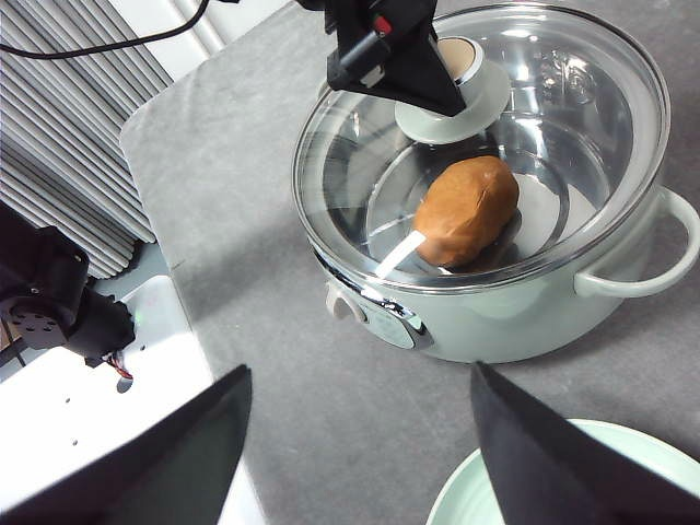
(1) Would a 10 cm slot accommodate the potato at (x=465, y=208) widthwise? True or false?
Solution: True
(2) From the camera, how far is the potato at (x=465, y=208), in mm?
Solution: I'd say 338 mm.
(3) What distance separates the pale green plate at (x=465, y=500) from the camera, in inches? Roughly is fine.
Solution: Close to 13 in.
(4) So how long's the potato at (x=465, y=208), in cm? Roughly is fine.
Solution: Around 9 cm, longest side.
